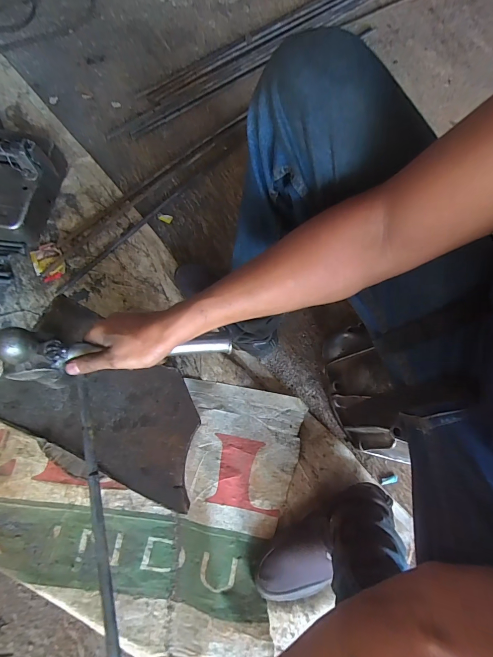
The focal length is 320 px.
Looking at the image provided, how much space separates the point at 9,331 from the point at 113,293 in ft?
1.40

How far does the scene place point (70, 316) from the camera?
1.488 feet

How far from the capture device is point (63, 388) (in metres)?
0.43

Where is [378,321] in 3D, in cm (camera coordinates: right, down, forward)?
(14.4, -0.7, 35.0)

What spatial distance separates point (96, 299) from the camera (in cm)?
71.8

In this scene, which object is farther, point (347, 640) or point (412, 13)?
point (412, 13)

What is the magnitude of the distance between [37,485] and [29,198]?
59.5cm

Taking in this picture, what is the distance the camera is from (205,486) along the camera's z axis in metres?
0.58

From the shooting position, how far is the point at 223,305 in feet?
1.06

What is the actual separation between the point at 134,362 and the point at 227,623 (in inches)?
18.38

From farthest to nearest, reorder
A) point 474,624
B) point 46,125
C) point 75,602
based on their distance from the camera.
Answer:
1. point 46,125
2. point 75,602
3. point 474,624

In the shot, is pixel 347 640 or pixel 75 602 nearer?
pixel 347 640

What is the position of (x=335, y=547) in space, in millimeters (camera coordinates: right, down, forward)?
(129, 317, 465)

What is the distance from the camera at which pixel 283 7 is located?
1.08 metres

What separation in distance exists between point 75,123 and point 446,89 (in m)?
1.08

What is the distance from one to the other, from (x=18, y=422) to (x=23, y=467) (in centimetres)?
25.8

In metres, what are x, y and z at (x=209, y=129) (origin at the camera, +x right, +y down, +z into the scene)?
(-0.105, -0.568, 0.921)

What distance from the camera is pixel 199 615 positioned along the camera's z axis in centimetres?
52.6

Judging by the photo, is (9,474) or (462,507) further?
(9,474)

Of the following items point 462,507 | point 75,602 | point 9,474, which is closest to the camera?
point 462,507

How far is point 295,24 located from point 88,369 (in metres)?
1.26

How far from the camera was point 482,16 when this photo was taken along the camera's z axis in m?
1.07

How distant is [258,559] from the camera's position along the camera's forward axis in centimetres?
57.5
